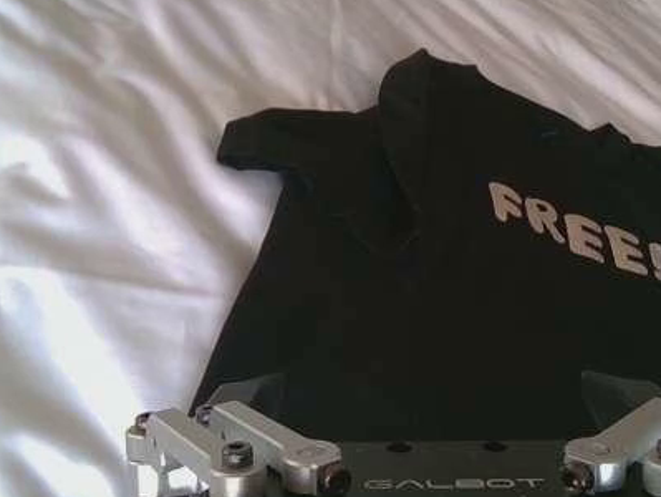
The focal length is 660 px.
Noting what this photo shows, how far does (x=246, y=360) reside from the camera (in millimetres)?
331

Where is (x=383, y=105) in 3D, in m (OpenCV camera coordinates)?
(0.045, -0.119, 0.540)

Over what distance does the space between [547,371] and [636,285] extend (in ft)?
0.520

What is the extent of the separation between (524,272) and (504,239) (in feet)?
0.108

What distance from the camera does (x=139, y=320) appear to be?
0.344 meters

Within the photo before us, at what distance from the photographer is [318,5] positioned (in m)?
0.709

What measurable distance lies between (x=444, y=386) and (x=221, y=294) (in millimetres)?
134

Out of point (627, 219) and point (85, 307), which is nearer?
point (85, 307)

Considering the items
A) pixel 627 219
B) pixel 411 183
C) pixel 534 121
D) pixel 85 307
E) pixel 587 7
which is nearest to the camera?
pixel 85 307

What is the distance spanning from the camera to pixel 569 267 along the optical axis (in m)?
0.494

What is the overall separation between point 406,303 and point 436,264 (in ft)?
0.167

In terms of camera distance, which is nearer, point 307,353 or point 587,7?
point 307,353

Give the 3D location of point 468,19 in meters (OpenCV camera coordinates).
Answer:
(0.182, -0.304, 0.843)

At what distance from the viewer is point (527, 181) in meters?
0.564

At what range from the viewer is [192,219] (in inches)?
15.84

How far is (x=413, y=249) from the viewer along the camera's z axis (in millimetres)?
437

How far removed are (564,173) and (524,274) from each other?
179 mm

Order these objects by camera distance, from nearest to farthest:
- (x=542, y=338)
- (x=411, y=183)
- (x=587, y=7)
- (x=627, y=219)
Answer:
(x=542, y=338), (x=411, y=183), (x=627, y=219), (x=587, y=7)

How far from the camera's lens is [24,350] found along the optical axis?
0.322m

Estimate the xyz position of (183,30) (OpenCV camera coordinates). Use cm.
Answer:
(-12.8, -19.2, 58.5)

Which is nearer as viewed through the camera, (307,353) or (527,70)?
(307,353)

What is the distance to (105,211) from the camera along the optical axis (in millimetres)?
388

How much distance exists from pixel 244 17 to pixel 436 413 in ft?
1.477
